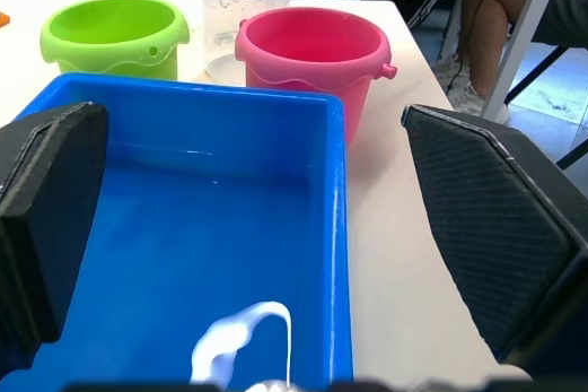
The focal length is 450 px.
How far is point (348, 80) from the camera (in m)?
0.32
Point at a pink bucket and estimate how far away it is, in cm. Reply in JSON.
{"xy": [312, 50], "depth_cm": 42.4}
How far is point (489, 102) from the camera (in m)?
1.29
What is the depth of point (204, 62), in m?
0.51
